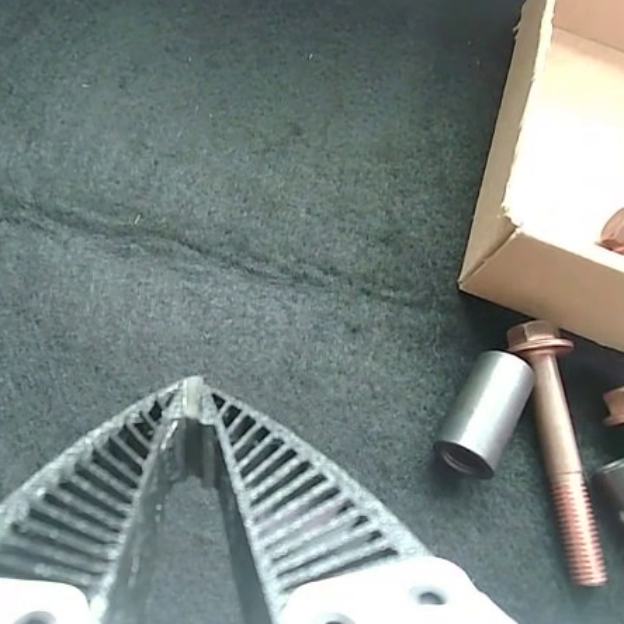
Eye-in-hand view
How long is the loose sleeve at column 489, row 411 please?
About 3.8 cm
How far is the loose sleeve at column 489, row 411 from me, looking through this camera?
About 18.0 cm
